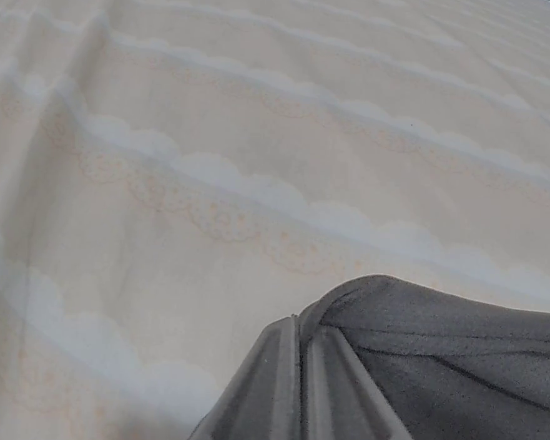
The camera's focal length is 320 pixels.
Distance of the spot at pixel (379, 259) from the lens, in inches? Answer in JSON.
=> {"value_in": 4.4}
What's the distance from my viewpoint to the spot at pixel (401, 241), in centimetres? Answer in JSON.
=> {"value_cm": 11.7}
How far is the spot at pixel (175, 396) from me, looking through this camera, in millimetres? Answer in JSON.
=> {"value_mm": 82}
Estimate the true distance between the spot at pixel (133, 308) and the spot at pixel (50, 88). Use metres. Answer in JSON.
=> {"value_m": 0.126}
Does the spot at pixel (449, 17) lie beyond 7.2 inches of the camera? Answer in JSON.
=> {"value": true}
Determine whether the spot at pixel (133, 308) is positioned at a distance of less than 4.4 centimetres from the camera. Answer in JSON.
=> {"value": false}
